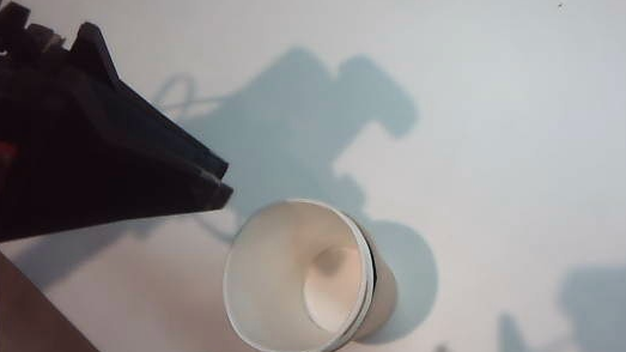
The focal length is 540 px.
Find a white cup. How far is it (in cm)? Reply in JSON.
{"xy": [310, 286], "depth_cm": 38.2}
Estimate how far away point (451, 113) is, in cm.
39.7
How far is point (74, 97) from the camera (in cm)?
17.1
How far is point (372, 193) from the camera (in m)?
0.393
